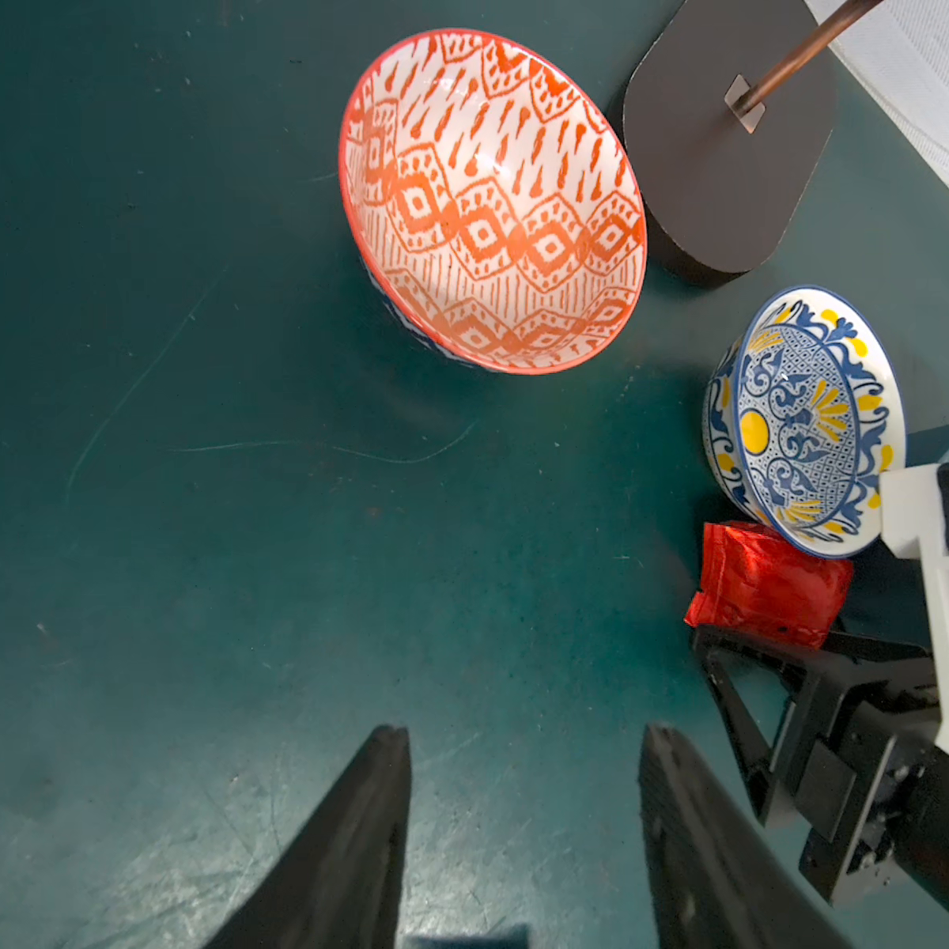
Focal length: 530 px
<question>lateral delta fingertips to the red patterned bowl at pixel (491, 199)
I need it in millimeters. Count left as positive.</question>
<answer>16</answer>
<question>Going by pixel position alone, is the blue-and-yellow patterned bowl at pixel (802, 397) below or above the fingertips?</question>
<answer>above</answer>
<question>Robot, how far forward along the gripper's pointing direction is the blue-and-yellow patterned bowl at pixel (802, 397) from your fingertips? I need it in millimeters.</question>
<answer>202</answer>
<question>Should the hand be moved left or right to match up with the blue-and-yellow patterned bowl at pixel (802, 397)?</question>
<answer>right</answer>
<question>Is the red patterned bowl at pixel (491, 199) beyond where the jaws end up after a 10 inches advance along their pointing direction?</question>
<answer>nope</answer>
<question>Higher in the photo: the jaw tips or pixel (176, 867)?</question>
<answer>the jaw tips</answer>
